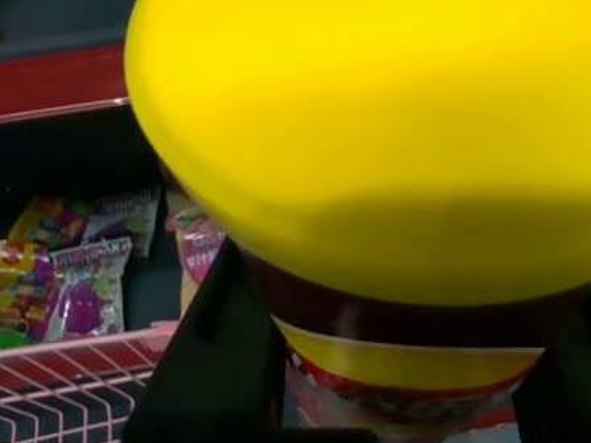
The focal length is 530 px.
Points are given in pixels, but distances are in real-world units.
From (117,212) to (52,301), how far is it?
0.16 meters

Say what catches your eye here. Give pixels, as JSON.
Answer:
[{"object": "yellow-lidded can", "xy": [429, 96]}]

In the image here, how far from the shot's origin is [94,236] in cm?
80.2

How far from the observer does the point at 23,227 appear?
2.739 ft

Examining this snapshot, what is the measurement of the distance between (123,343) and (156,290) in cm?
30.3

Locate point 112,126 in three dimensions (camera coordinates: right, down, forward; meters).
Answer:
(-0.269, -0.141, 0.806)

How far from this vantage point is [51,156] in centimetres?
84.0

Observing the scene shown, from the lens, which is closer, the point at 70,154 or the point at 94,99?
the point at 94,99

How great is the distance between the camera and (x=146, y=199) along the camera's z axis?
2.751 feet

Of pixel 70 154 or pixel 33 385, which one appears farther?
pixel 70 154

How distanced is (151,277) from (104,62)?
17.09 inches

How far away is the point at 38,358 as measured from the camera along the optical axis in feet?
1.51

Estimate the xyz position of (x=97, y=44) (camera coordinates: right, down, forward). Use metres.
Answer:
(-0.132, -0.120, 0.365)

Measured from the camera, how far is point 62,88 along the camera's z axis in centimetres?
37.8

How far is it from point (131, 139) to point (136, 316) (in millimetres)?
274

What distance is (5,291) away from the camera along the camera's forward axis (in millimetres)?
762

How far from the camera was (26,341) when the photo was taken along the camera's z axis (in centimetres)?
71.4
